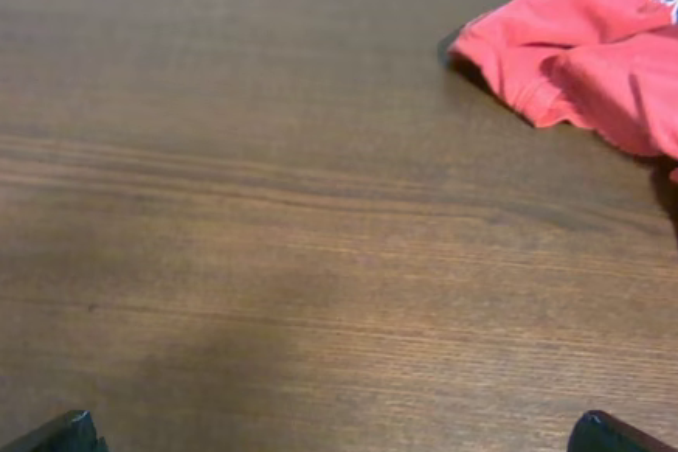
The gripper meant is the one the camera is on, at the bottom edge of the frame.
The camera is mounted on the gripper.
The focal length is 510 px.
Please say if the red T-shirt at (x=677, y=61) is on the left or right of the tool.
right

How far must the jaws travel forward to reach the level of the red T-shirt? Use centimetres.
approx. 26.4 centimeters

